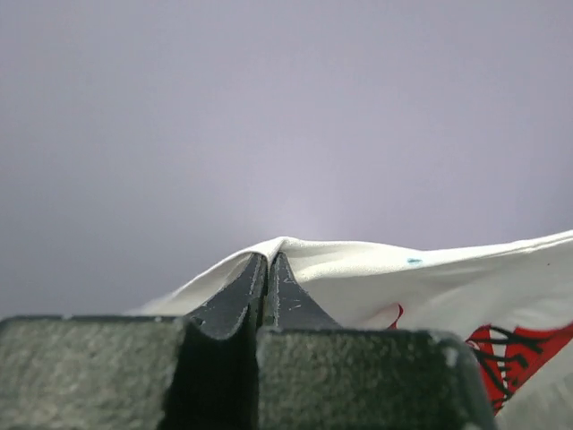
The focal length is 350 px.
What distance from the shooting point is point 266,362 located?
3.2 cm

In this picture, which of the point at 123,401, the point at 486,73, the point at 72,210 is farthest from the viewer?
the point at 486,73

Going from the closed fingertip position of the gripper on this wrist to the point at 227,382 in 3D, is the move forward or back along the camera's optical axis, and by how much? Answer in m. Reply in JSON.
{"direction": "back", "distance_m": 0.095}

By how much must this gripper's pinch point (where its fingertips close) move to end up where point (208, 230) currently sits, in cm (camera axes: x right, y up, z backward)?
(-8.3, 0.2, -25.7)

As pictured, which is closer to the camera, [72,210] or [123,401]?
[123,401]

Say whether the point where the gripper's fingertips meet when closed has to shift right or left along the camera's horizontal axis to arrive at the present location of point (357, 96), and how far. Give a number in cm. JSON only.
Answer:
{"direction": "right", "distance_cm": 9.0}

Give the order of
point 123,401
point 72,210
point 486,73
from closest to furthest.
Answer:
point 123,401
point 72,210
point 486,73

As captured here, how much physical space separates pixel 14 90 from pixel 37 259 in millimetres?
183

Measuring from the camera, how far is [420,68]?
0.407 meters

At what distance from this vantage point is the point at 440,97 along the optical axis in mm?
413

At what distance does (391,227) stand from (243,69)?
25.6 cm

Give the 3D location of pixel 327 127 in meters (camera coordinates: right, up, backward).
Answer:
(0.049, 0.104, -0.406)

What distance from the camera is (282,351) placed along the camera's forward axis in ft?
0.105

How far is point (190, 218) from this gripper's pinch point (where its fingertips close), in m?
0.273

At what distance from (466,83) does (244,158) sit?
0.908ft

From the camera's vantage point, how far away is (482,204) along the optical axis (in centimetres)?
44.4

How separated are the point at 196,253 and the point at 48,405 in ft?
1.278

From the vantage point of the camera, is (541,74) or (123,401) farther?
(541,74)

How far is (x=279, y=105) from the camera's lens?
400 mm

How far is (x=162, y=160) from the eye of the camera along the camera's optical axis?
391 mm

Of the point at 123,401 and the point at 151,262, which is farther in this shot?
the point at 151,262

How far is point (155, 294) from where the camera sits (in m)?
0.415

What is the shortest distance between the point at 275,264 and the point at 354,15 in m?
0.377

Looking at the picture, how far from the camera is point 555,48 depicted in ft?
1.368

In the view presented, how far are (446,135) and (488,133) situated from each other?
0.057 meters

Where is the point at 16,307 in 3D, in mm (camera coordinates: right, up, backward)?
(-295, -99, -380)

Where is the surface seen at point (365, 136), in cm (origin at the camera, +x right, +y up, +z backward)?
(9.4, 9.5, -41.1)
